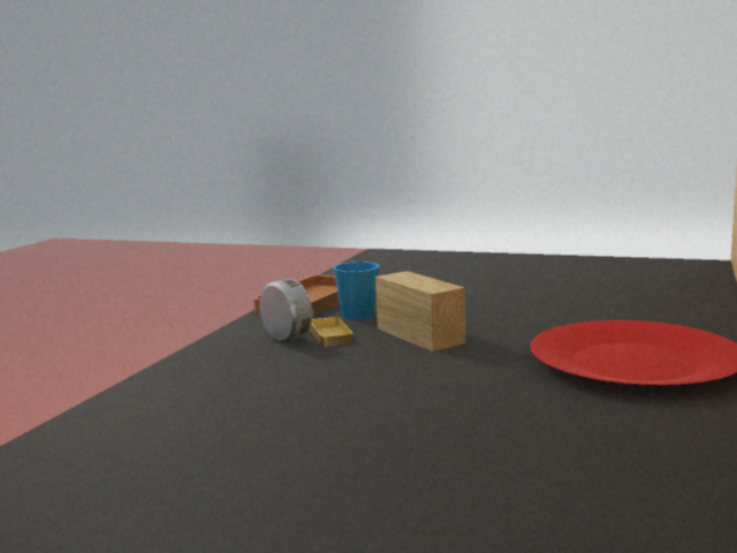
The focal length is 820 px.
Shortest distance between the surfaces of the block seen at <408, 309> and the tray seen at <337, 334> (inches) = 2 inches
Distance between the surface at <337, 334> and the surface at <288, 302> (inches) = 4 inches
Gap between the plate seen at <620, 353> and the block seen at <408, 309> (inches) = 4 inches
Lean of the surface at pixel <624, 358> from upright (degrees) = 90°
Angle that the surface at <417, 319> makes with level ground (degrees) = 90°
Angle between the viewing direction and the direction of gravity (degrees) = 77°
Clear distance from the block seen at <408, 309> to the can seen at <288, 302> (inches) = 4 inches
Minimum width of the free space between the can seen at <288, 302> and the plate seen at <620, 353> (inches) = 12 inches
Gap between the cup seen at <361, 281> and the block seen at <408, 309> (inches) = 2 inches
